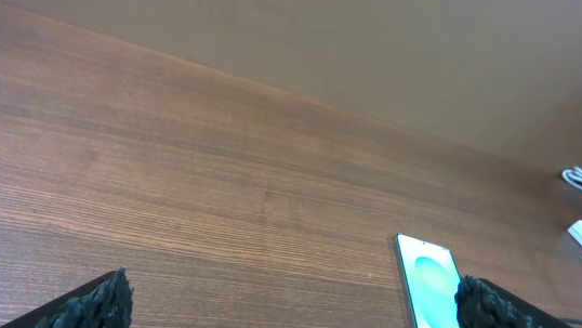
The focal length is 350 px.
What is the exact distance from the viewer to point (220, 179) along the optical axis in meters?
0.367

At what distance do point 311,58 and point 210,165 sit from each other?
0.985 feet

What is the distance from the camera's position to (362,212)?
16.06 inches

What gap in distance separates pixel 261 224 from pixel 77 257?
0.149 m

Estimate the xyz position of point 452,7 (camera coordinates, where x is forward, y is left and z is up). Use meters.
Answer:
(0.555, -0.260, 0.252)

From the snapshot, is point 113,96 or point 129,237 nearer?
point 129,237

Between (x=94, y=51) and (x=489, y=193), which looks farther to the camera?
(x=489, y=193)

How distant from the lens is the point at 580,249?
0.530 m

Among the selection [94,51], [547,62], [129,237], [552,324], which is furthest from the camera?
[547,62]

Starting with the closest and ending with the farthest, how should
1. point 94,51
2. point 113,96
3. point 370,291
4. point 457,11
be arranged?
1. point 370,291
2. point 113,96
3. point 94,51
4. point 457,11

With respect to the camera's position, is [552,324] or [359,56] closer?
[552,324]

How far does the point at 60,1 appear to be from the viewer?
1.692ft

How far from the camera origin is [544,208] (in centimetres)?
61.2

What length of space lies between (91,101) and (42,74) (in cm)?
6.9

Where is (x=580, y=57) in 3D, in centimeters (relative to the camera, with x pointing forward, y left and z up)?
(62.3, -53.2, 19.5)

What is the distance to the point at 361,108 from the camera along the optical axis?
2.147ft

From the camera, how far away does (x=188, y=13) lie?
0.538m

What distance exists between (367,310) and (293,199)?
0.450 ft

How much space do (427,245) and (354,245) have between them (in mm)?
96

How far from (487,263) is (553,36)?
1.468 ft

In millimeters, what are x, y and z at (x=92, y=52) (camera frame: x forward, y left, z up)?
(489, 272, 153)

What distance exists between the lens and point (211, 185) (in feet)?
1.164

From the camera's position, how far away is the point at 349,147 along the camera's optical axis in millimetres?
529
